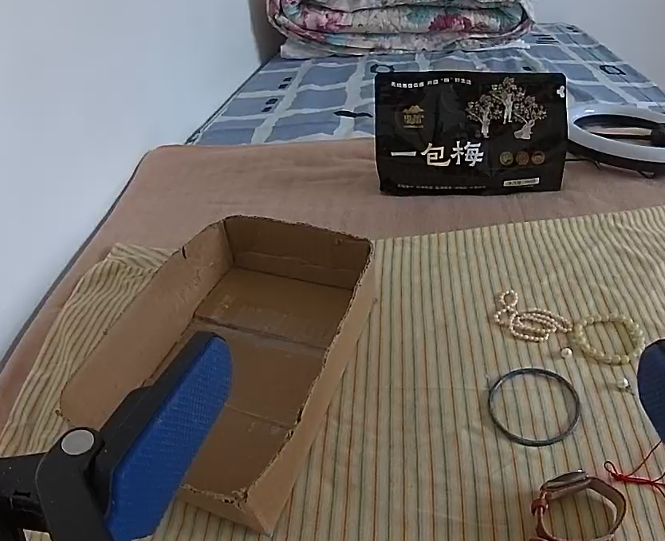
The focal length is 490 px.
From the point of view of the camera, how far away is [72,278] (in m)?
0.54

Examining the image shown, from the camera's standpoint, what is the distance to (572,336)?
0.38m

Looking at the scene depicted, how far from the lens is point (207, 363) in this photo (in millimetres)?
111

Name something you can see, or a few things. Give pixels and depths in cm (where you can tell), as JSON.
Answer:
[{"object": "ring light", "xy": [637, 133]}, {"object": "dark bangle", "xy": [532, 406]}, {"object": "black snack bag", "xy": [470, 133], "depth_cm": 55.3}, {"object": "pale bead bracelet", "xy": [609, 337]}, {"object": "open cardboard box", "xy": [238, 334], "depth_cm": 43.2}, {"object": "red cord", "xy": [634, 479]}]

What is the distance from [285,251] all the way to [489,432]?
0.825 ft

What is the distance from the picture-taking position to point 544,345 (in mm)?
381

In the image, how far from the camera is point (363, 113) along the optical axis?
2.790ft

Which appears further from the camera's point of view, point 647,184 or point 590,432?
point 647,184

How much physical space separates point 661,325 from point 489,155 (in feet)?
0.96

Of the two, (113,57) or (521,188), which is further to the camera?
(113,57)

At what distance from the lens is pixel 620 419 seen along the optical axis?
1.015ft

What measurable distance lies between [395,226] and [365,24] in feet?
2.79

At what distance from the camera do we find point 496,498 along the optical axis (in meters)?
0.29

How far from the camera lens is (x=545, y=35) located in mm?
1315

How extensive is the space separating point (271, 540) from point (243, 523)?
0.081ft

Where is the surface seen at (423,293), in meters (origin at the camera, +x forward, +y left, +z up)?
(0.455, -0.085, -0.022)

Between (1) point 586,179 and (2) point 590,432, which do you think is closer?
(2) point 590,432

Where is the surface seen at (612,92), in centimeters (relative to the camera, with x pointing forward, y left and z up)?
(87.9, -59.4, 37.6)
